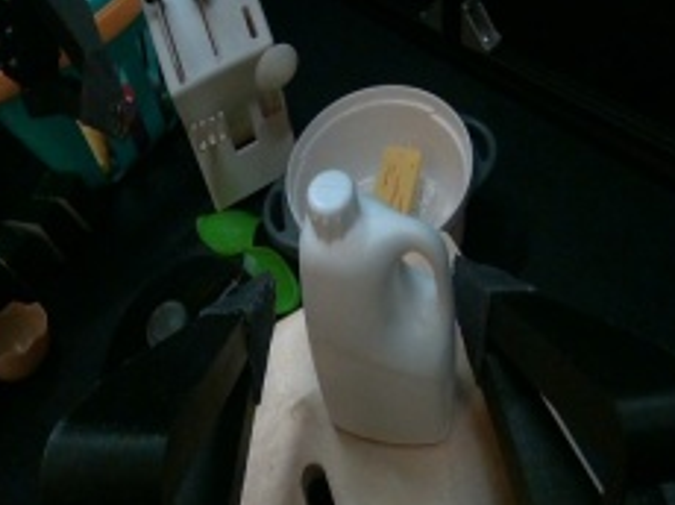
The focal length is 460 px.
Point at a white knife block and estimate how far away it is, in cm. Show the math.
Pixel: (218, 63)
Opposite edges: (171, 98), (291, 50)
Span in pixels = √((291 − 171)² + (98 − 50)²) = 129 px
True span ≈ 7.3 cm
Distance = focal length × true span ÷ span in pixels = 460 × 7.3 ÷ 129 = 26.0 cm
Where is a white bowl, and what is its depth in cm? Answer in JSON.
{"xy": [362, 133], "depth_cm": 30.5}
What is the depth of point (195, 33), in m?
0.27
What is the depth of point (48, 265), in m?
0.34
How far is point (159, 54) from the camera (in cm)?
26.7
